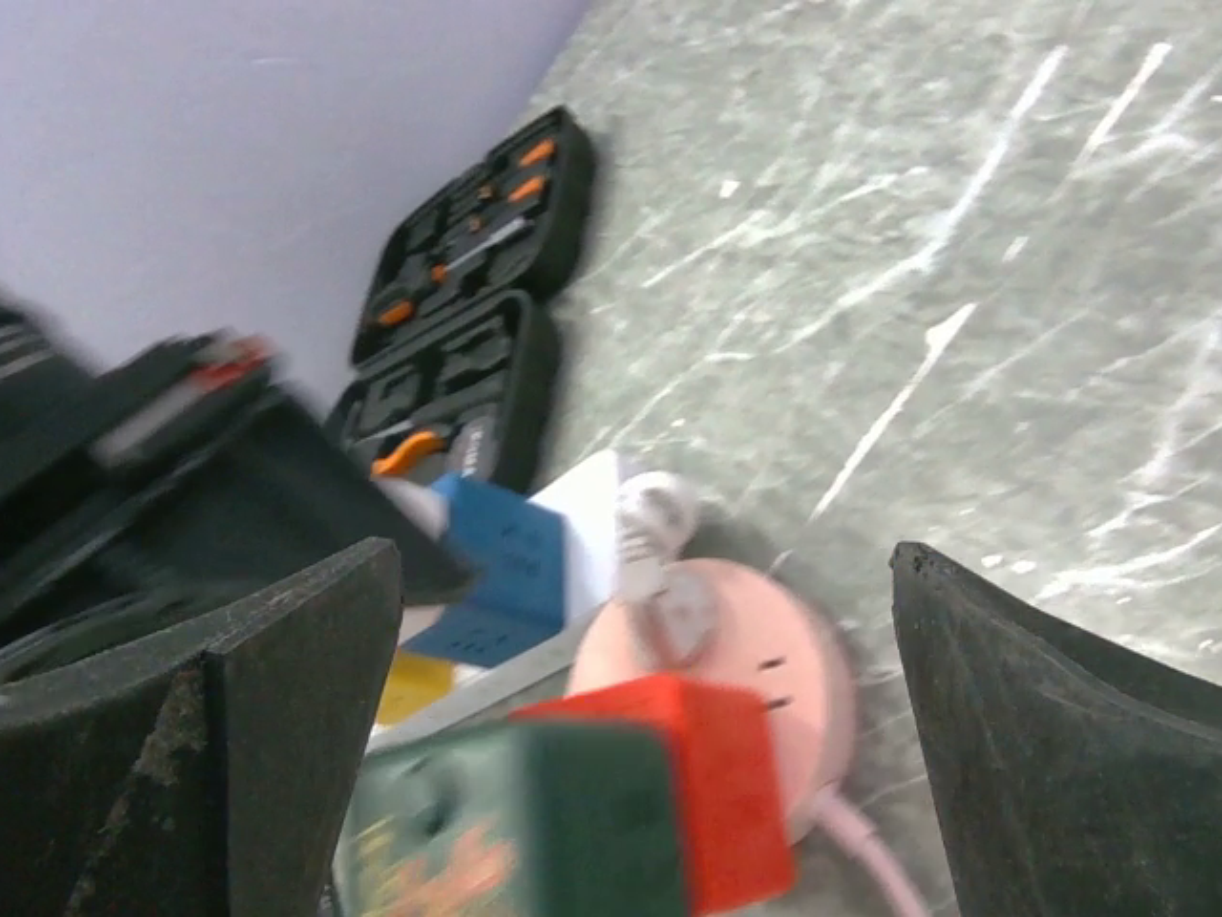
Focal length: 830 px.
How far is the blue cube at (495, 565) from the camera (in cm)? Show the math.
Real span ≈ 7.6 cm
Edge pixels: (478, 665), (509, 492)
Apparent span = sqrt((509 - 478)^2 + (665 - 492)^2) = 176 px
Distance = focal length * real span / apparent span = 830 * 7.6 / 176 = 35.8 cm
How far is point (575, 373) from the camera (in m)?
0.478
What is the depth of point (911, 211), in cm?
34.4
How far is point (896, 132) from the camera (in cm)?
36.7
